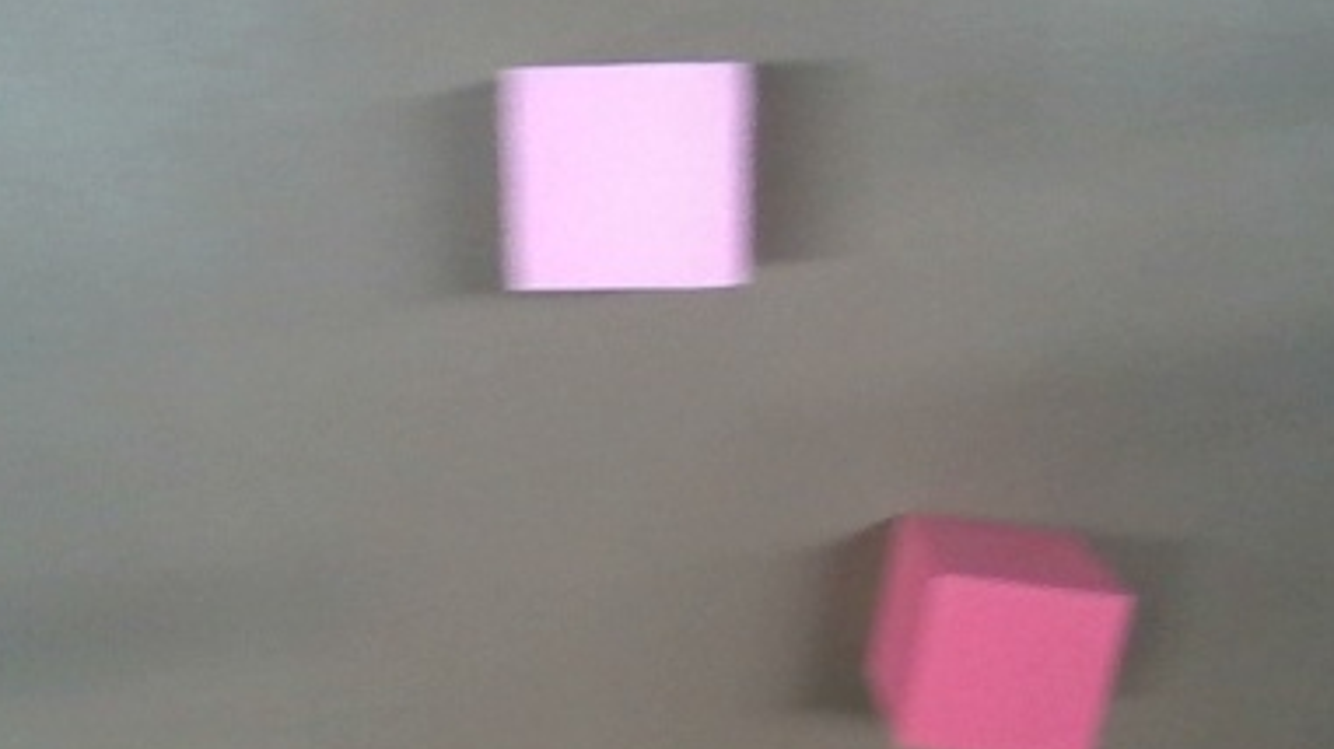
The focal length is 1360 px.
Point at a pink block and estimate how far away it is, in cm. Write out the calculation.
Position in the image: (1003, 624)
Edge pixels: (877, 624), (1119, 664)
Span in pixels = √((1119 - 877)² + (664 - 624)²) = 245 px
Physical span ≈ 8.0 cm
Depth = focal length × physical span / span in pixels = 1360 × 8.0 / 245 = 44.4 cm
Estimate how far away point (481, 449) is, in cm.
45.2
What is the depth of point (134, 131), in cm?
41.5
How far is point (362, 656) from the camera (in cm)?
47.5
